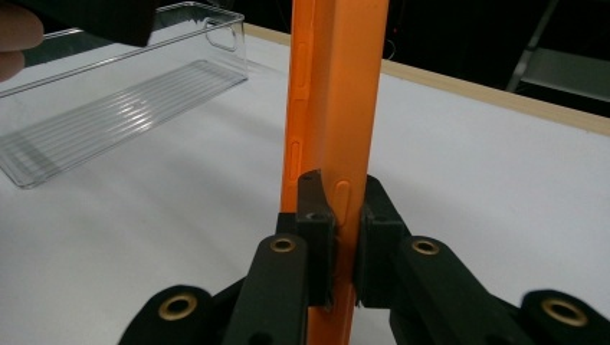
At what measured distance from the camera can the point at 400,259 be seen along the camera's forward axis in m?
0.07

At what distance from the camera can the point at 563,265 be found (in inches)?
7.75

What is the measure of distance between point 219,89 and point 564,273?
1.151 feet

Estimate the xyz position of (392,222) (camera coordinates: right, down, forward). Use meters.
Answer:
(0.020, 0.011, 0.072)

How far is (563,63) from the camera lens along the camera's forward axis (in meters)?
1.25

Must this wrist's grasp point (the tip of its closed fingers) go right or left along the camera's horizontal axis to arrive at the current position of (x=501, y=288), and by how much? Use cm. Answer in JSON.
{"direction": "right", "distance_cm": 10.9}

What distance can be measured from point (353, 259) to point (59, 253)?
0.695ft

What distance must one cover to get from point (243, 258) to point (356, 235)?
138mm

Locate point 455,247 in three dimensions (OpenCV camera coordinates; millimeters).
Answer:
(100, 50, 207)

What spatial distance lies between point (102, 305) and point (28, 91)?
18.8cm

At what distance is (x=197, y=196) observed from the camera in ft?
0.79

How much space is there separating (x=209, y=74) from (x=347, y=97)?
360 mm

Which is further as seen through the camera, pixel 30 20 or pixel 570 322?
pixel 30 20

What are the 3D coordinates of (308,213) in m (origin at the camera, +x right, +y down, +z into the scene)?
(0.001, 0.010, 0.075)

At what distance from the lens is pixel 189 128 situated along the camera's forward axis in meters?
0.31

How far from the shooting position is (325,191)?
79 millimetres

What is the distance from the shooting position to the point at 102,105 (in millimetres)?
320

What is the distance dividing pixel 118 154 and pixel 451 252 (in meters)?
0.29

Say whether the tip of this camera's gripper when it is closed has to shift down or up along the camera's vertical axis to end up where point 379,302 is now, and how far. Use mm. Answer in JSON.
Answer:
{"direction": "down", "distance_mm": 25}

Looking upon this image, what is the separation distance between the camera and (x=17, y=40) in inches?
5.22

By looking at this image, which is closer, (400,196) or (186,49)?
(400,196)

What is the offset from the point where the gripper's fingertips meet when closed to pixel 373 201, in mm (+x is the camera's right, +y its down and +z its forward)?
(9, 1, -31)

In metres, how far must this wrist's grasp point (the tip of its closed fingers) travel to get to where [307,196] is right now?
0.03

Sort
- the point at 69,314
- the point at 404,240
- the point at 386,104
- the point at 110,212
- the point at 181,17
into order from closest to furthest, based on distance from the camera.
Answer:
the point at 404,240, the point at 69,314, the point at 110,212, the point at 386,104, the point at 181,17

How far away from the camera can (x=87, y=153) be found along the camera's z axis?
0.28 m

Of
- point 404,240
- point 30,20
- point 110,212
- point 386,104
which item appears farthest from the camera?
point 386,104

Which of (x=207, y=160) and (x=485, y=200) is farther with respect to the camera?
(x=207, y=160)
